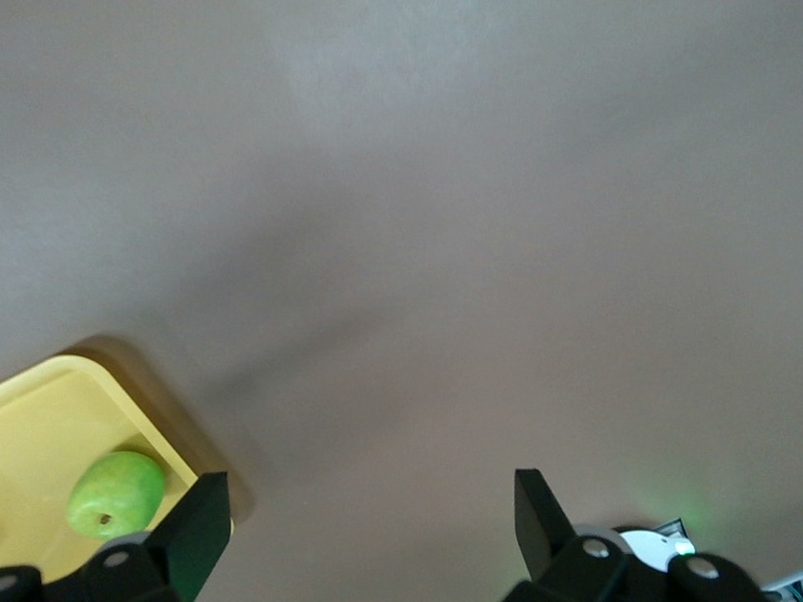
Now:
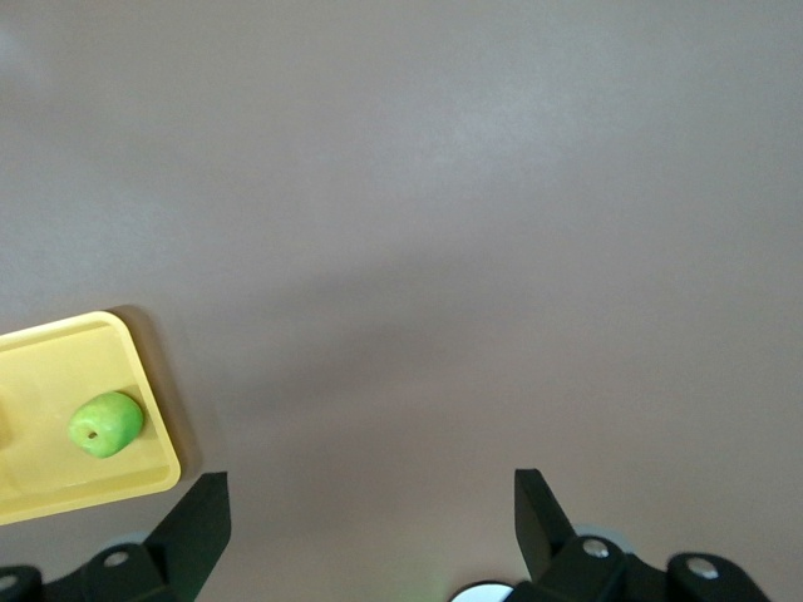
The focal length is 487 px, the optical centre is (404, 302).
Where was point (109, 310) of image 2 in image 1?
[70, 350]
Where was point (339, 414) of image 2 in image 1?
[414, 400]
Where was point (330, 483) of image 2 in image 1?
[418, 479]
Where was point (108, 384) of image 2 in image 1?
[101, 444]
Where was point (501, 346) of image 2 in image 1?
[603, 267]
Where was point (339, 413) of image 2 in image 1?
[414, 398]
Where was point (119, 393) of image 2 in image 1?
[121, 451]
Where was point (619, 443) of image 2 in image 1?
[748, 346]
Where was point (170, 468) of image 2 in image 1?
hidden
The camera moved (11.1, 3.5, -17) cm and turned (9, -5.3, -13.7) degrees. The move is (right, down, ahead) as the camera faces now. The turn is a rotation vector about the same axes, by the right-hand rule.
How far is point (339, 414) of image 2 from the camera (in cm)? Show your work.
Match in image 1: (414, 400)
Lens distortion: small
Without the rotation = (414, 400) rotated by (-9, 5.3, 13.7) degrees = (426, 488)
Parallax in x = 426 − 339 = 87 px
Pixels from centre = 426 − 404 = 22 px
Depth = (focal length × move right − pixels from centre × move ahead) ÷ parallax = (487 × 11.1 − 22 × (-17)) ÷ 87 = (5405.7 − (-374)) ÷ 87 = 5779.7 ÷ 87 = 66.4 cm
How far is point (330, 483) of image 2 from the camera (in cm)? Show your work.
Match in image 1: (418, 479)
Lens distortion: small
Without the rotation = (418, 479) rotated by (-9, 5.3, 13.7) degrees = (410, 575)
Parallax in y = 575 − 483 = 92 px
Pixels from centre = 575 − 302 = 273 px
Depth = (focal length × move down − pixels from centre × move ahead) ÷ parallax = (487 × 3.5 − 273 × (-17)) ÷ 92 = (1704.5 − (-4641)) ÷ 92 = 6345.5 ÷ 92 = 69.0 cm
